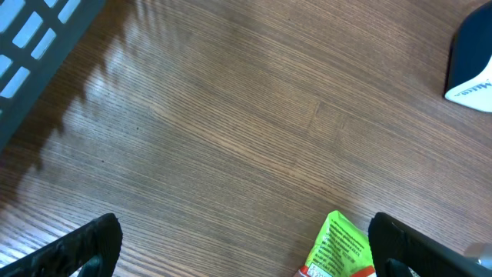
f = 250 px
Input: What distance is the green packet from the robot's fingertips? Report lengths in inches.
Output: 8.0 inches
